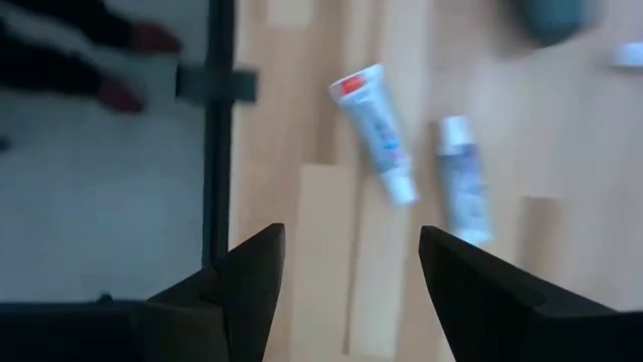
what's the forward distance to the black frame rail @ (216, 151) from the fingertips along the gripper's axis
(Unit: inches) Digits only.
=> 5.9
is the black frame rail @ (216, 151) more right than the gripper fingers
Yes or no?
=> No
